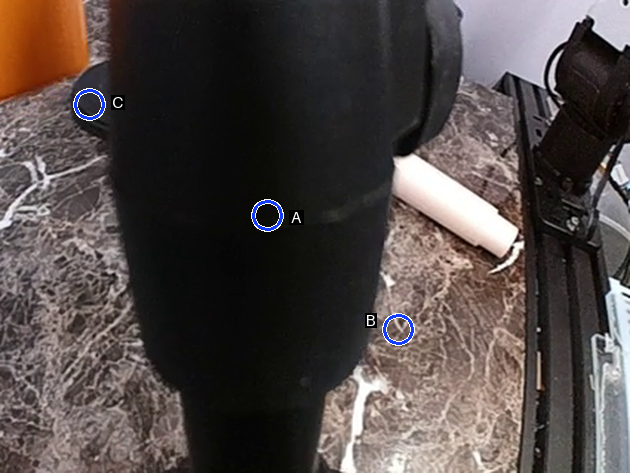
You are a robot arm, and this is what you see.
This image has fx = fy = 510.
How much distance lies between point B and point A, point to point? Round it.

27 cm

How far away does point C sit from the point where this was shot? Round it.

34 cm

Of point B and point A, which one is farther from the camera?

Point B

